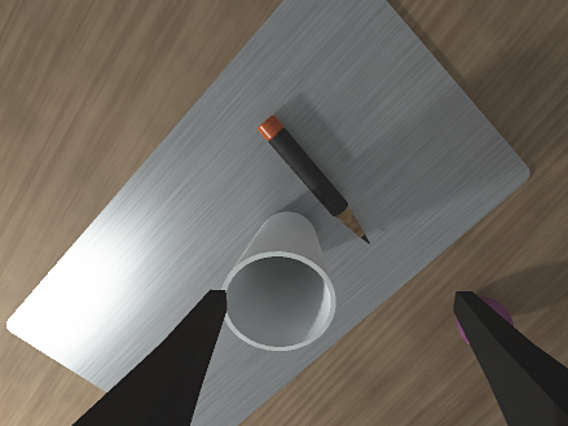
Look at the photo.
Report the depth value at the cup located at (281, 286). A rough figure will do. approximately 10 inches
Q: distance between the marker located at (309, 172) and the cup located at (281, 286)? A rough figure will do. approximately 3 inches
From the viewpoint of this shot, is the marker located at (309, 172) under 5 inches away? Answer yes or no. no
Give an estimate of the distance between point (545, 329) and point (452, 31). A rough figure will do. approximately 11 inches
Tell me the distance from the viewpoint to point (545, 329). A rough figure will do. approximately 12 inches
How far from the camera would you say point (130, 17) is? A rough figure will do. approximately 9 inches
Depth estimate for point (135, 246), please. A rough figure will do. approximately 12 inches
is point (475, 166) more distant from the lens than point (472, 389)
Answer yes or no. no
